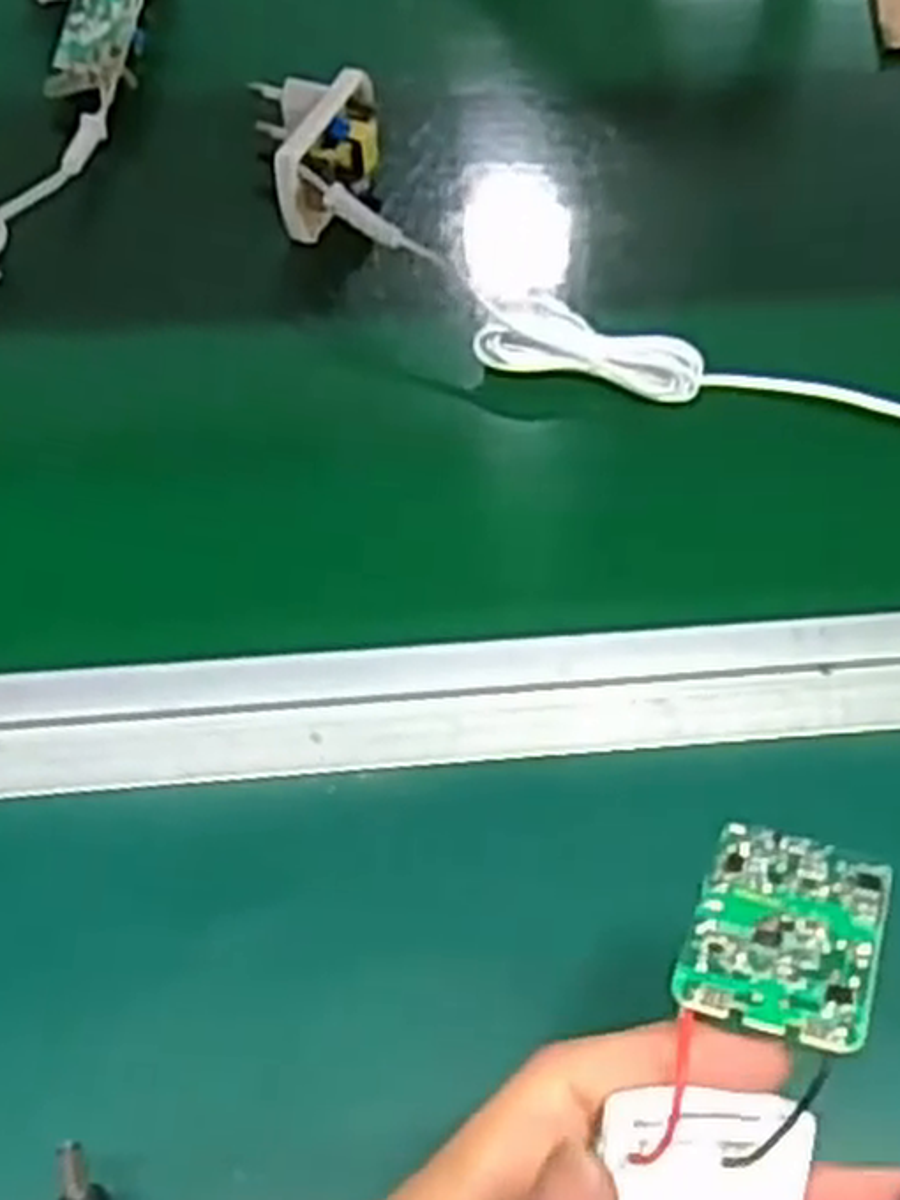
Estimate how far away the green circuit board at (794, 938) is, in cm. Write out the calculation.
Edge pixels: (694, 909), (880, 962)
True size ≈ 3.7 cm
Size in pixels = √((880 - 694)² + (962 - 909)²) = 193 px
Focal length ≈ 1400 px
Depth = focal length × true size / size in pixels = 1400 × 3.7 / 193 = 26.8 cm
